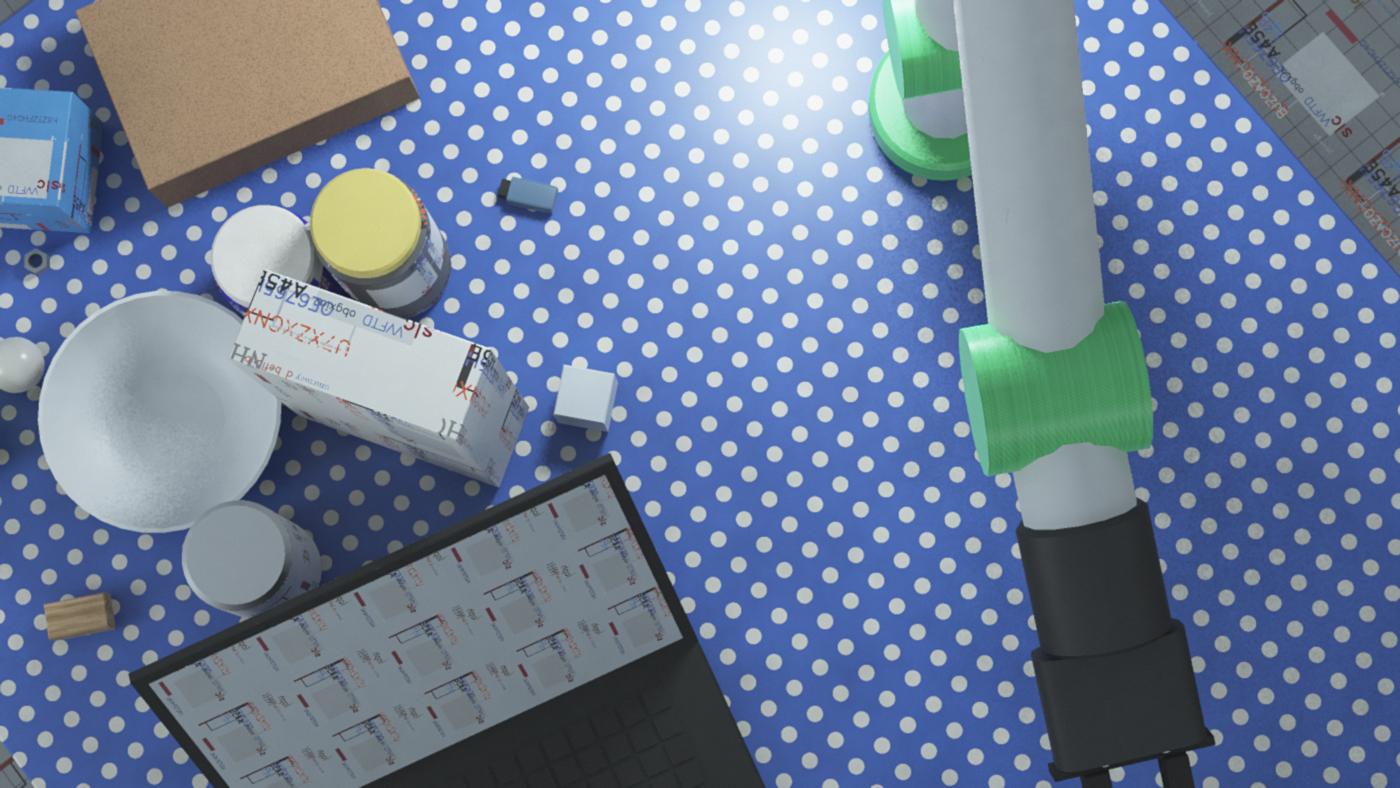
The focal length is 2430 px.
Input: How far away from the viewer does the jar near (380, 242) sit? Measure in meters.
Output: Approximately 1.61 m.
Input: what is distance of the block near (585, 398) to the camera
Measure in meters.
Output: The depth is 1.69 m.
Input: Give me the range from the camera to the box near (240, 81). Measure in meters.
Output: That's 1.72 m.
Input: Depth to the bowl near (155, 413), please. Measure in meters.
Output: The depth is 1.74 m.
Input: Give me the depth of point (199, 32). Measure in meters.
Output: Close to 1.73 m.
